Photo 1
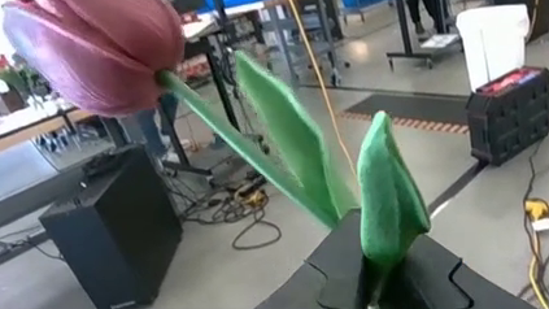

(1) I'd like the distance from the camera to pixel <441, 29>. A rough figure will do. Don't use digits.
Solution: four hundred twenty-four centimetres
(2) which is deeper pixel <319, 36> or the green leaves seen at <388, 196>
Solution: pixel <319, 36>
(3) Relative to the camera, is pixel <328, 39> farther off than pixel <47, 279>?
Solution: yes
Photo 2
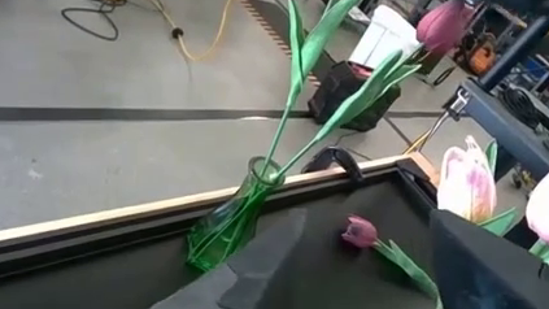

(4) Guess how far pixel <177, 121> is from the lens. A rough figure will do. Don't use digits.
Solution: one hundred ninety-nine centimetres
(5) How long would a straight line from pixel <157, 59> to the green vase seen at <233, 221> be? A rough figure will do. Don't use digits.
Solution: two hundred four centimetres
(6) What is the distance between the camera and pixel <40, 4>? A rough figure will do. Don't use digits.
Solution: two hundred sixteen centimetres
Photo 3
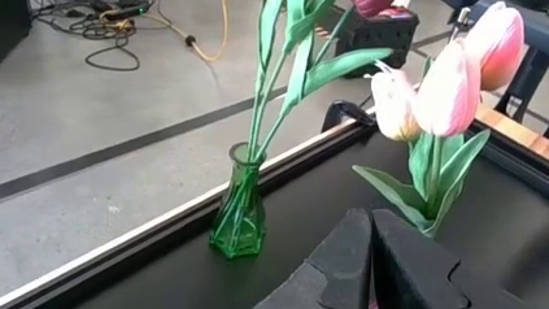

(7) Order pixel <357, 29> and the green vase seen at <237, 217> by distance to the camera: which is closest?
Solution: the green vase seen at <237, 217>
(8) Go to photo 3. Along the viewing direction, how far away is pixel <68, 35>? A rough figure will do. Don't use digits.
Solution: two hundred fifty-one centimetres
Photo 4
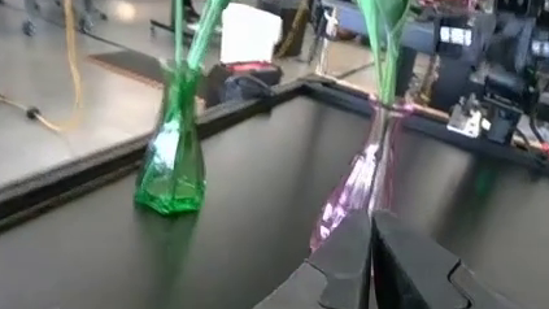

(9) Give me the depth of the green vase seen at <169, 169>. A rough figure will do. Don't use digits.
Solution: thirty-eight centimetres
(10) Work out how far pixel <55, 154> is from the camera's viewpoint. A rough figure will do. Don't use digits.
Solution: two hundred eleven centimetres
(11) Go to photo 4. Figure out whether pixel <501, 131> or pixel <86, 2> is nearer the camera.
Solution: pixel <501, 131>
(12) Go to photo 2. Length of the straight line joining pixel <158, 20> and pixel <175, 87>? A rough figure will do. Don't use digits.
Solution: sixty-six centimetres
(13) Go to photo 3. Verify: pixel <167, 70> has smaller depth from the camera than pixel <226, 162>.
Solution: no
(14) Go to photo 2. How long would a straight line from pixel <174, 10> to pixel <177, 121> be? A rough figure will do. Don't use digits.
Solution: one hundred sixteen centimetres
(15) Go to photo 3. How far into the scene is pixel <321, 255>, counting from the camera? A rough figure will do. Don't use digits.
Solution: eight centimetres
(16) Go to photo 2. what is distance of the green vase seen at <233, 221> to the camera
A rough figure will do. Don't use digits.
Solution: forty-one centimetres
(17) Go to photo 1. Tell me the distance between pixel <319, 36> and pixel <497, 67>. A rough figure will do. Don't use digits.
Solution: two hundred thirty-one centimetres
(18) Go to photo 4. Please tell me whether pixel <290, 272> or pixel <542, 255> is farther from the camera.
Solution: pixel <542, 255>
